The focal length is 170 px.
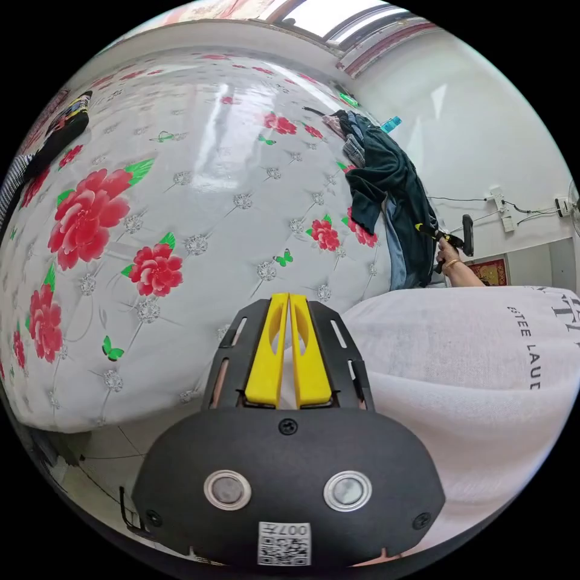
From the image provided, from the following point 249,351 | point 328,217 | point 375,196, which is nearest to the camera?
point 249,351

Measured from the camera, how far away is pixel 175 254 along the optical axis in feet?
0.650

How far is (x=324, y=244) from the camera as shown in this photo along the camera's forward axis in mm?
333

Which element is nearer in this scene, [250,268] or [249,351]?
[249,351]

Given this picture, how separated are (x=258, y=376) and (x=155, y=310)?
0.193m

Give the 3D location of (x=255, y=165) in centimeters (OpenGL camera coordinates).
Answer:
(-7.4, 26.1, -28.5)

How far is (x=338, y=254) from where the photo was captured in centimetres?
34.7

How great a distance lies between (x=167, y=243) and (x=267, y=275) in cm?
15.7

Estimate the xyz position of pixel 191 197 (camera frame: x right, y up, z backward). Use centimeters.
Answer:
(-15.9, 15.3, -21.6)

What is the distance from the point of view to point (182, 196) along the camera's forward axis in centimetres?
20.9

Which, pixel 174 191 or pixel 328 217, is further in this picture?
pixel 328 217

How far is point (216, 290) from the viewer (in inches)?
8.65

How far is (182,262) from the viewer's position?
0.662ft

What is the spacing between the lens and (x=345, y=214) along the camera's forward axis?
1.292ft

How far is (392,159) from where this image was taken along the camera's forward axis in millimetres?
437

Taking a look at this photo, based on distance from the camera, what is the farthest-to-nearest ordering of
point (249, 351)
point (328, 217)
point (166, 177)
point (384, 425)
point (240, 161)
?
point (328, 217) > point (240, 161) > point (166, 177) > point (249, 351) > point (384, 425)

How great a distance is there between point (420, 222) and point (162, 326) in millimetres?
766

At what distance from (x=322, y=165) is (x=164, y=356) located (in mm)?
552

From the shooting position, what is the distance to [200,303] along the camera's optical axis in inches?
8.14

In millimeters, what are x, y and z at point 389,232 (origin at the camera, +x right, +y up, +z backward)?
(320, 199, -479)

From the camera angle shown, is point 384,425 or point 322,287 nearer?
point 384,425

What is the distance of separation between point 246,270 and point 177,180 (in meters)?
0.200

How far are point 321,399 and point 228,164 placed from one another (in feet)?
1.223
